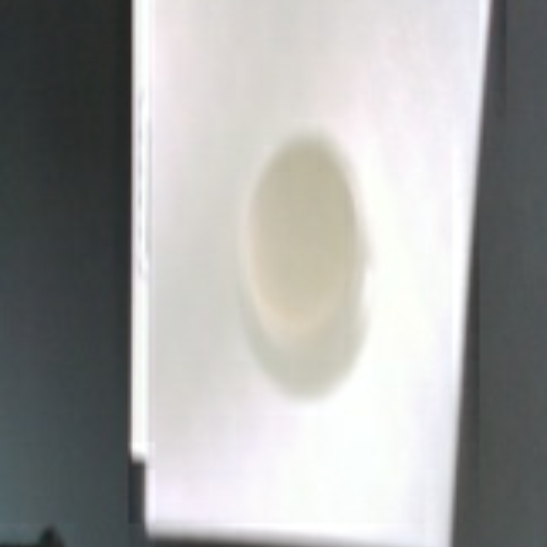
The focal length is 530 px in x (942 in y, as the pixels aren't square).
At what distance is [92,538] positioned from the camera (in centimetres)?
16.4

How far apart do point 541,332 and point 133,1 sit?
131 millimetres

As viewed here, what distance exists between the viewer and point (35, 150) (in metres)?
0.152

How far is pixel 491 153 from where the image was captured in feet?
0.510

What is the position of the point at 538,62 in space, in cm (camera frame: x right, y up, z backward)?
(7.5, 3.4, -15.3)

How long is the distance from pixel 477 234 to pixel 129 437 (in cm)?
10.9

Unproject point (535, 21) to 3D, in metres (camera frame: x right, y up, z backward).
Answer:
(0.073, 0.040, -0.152)

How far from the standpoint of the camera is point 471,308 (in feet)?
0.524

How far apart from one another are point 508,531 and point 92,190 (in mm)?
139

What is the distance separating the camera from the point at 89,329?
15.8 cm

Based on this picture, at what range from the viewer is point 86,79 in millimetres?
151

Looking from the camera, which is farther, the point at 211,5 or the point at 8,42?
the point at 8,42

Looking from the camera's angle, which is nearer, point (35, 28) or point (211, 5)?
point (211, 5)

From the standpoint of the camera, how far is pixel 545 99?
6.08 inches

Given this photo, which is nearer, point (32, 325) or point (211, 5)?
point (211, 5)

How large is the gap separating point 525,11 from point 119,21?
0.372 ft

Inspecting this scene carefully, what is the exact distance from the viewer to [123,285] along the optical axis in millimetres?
157

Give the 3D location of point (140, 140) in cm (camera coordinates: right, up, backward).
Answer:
(-3.8, 2.1, -15.3)

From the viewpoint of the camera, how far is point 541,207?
0.516ft

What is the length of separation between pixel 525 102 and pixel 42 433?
0.499 feet

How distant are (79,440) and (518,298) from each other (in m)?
0.134
